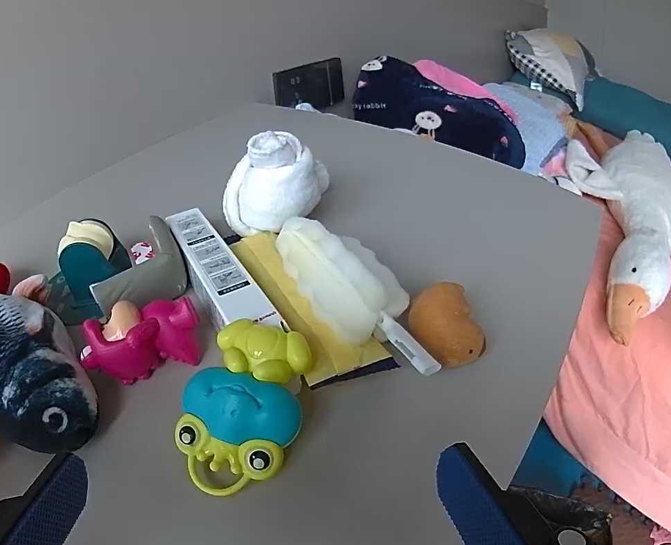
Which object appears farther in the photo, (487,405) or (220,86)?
(220,86)

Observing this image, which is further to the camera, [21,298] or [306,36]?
[306,36]

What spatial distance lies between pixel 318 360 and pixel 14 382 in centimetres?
15.1

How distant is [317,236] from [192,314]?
79 millimetres

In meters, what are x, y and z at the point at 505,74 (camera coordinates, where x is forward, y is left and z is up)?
(1.632, -0.776, 0.885)

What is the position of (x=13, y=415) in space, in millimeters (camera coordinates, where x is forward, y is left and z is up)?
(148, 149, -64)

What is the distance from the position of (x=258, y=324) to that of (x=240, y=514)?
0.287ft

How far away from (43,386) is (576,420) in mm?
965

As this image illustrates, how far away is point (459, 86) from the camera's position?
27.83 inches

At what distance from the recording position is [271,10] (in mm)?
554

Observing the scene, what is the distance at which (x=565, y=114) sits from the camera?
135.9cm

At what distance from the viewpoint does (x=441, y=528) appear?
0.498 ft

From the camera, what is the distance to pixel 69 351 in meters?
0.19

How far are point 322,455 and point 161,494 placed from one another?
7.5 cm

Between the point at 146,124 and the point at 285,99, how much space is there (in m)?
0.25

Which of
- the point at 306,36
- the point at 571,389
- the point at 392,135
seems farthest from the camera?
the point at 571,389

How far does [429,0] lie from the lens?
913 millimetres

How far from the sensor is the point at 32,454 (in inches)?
6.42

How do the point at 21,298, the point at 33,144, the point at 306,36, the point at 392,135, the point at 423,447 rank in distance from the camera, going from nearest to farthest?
the point at 423,447
the point at 21,298
the point at 33,144
the point at 392,135
the point at 306,36

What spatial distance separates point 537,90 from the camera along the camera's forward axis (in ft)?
5.30

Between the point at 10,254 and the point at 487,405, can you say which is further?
the point at 10,254

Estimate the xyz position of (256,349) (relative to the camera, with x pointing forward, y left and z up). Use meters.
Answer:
(0.183, 0.035, -0.034)

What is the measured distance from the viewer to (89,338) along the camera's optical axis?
0.610ft
